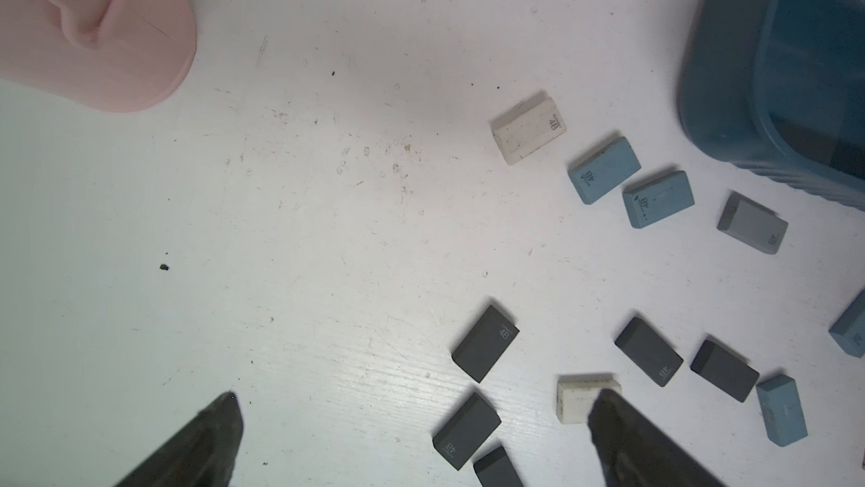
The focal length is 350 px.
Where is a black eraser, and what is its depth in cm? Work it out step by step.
Position in the image: (639, 341)
Endpoints: (625, 328), (673, 374)
Size in pixels = sqrt((673 - 625)^2 + (374 - 328)^2) = 66 px
True size: about 4.7 cm
Depth = focal length * true size / size in pixels = 350 * 4.7 / 66 = 24.9 cm
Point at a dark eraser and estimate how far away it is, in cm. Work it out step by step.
Position in the image: (482, 348)
Endpoints: (464, 370), (504, 317)
Size in pixels = sqrt((504 - 464)^2 + (370 - 317)^2) = 66 px
True size: about 4.3 cm
Depth = focal length * true size / size in pixels = 350 * 4.3 / 66 = 22.8 cm
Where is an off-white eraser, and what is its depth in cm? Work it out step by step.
Position in the image: (534, 127)
Endpoints: (499, 146), (560, 116)
Size in pixels = sqrt((560 - 499)^2 + (146 - 116)^2) = 68 px
True size: about 4.6 cm
Depth = focal length * true size / size in pixels = 350 * 4.6 / 68 = 23.7 cm
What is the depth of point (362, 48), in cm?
23.2
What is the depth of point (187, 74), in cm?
22.1
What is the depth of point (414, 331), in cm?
24.4
